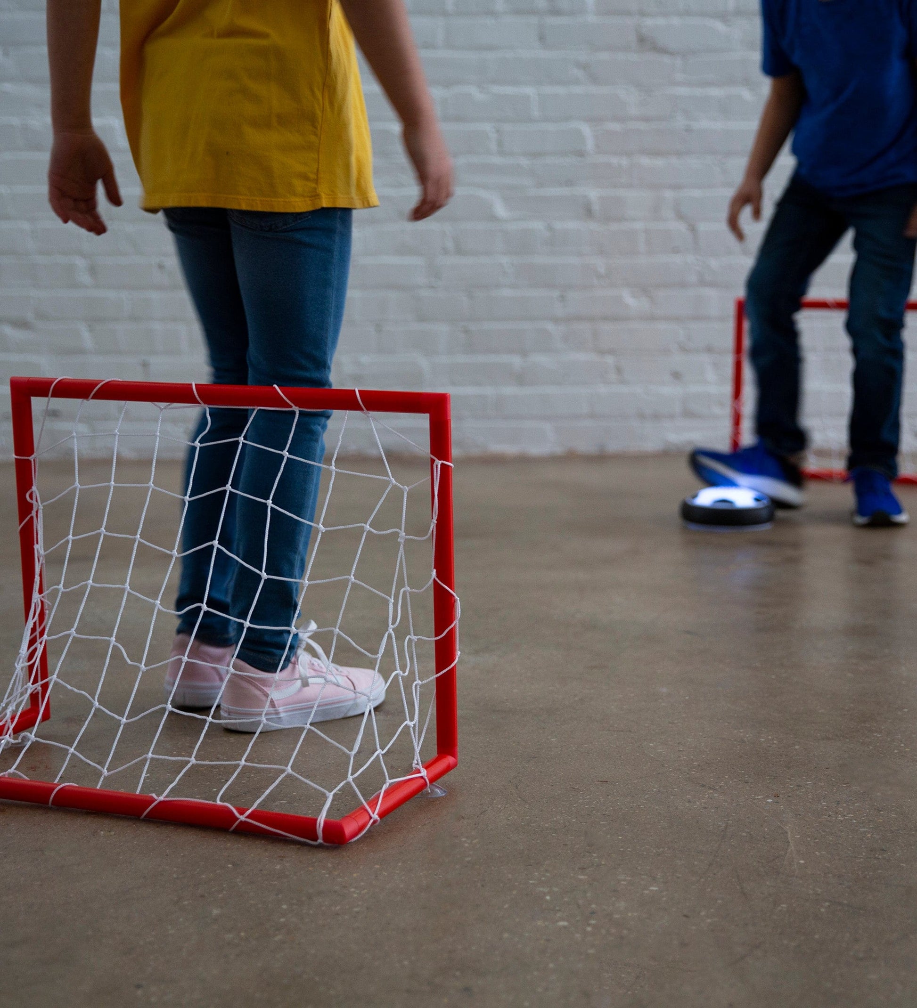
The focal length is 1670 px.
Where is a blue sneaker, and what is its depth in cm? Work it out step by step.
Location: (750, 473)
Edges: (691, 457), (801, 486)
Apparent size = √((801 - 691)² + (486 - 457)²) = 114 px
Actual size ≈ 23.2 cm
Distance from the camera = focal length · actual size / apparent size = 1670 · 23.2 / 114 = 339.9 cm
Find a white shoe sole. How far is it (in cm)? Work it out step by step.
Location: (298, 713)
Edges: (222, 723), (383, 699)
Apparent size = √((383 - 222)² + (723 - 699)²) = 163 px
Actual size ≈ 20.2 cm
Distance from the camera = focal length · actual size / apparent size = 1670 · 20.2 / 163 = 207.0 cm
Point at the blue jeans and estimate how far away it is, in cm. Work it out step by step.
Location: (245, 450)
Edges: (241, 655), (269, 216)
Apparent size = √((269 - 241)² + (655 - 216)²) = 440 px
Actual size ≈ 52.9 cm
Distance from the camera = focal length · actual size / apparent size = 1670 · 52.9 / 440 = 200.8 cm
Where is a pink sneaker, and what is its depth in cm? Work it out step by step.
Location: (297, 692)
Edges: (220, 702), (383, 681)
Apparent size = √((383 - 220)² + (702 - 681)²) = 164 px
Actual size ≈ 20.4 cm
Distance from the camera = focal length · actual size / apparent size = 1670 · 20.4 / 164 = 207.7 cm
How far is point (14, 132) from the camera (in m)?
4.130
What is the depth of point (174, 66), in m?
1.952
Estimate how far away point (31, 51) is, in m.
4.107
